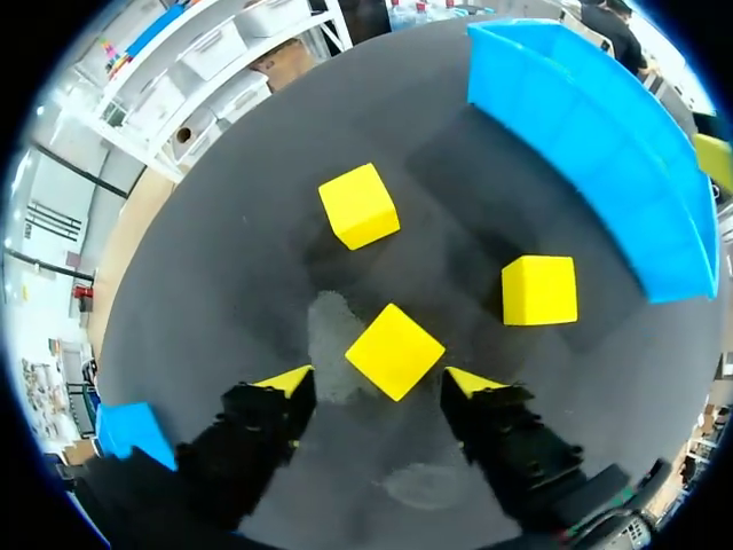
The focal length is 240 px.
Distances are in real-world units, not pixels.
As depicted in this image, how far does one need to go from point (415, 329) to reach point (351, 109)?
0.18 meters

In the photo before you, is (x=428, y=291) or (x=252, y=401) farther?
(x=428, y=291)

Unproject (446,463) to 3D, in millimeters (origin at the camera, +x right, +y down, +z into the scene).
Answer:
(40, 106, 106)

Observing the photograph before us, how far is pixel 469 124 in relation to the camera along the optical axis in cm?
14.2

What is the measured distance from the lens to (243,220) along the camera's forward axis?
0.16 m

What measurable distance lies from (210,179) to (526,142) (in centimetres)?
27.3

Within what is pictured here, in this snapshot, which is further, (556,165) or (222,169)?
(222,169)

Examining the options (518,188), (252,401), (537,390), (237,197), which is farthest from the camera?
(237,197)

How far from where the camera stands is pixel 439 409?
0.11 m

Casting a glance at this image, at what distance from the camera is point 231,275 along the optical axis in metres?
0.15

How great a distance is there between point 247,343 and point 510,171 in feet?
0.68

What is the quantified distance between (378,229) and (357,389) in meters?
0.09

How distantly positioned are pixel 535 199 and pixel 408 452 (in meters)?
0.17

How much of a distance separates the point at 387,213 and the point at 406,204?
0.03 m

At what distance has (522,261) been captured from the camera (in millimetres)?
94

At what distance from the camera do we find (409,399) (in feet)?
0.39

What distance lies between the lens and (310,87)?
0.18 m

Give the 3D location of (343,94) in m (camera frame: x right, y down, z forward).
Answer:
(-0.031, -0.165, 0.167)

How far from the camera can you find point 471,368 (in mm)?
116

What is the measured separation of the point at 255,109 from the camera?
0.607ft

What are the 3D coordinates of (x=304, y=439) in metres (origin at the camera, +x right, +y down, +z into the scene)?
(-0.046, 0.099, 0.122)

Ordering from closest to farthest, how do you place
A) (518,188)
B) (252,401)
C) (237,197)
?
(252,401) < (518,188) < (237,197)

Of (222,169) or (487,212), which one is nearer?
(487,212)
